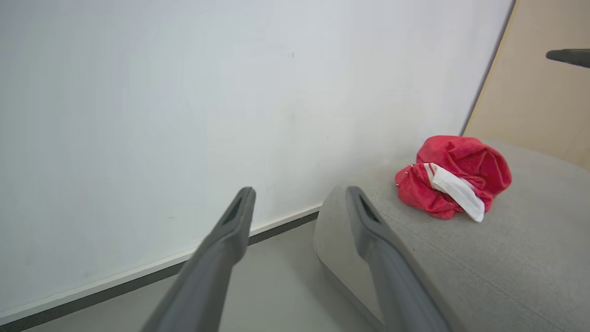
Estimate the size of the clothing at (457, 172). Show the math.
Physical size ≈ 16.6 cm
Opposite edges: (426, 212), (482, 143)
Size in the image = √((482 - 426)² + (212 - 143)²) = 89 px
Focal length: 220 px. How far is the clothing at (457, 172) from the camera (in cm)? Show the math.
Depth = focal length · physical size / size in the image = 220 · 16.6 / 89 = 41.0 cm
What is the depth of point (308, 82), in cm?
62.4
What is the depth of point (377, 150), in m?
0.945
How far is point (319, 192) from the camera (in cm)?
85.5
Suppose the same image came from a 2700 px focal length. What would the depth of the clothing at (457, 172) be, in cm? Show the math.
Depth = focal length · physical size / size in the image = 2700 · 16.6 / 89 = 503.6 cm
